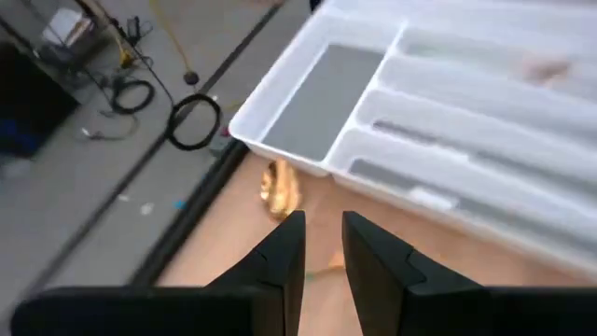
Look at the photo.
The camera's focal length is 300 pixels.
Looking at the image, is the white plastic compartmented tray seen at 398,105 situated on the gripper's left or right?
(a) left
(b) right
b
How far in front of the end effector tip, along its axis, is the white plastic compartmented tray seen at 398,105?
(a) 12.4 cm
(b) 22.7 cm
b
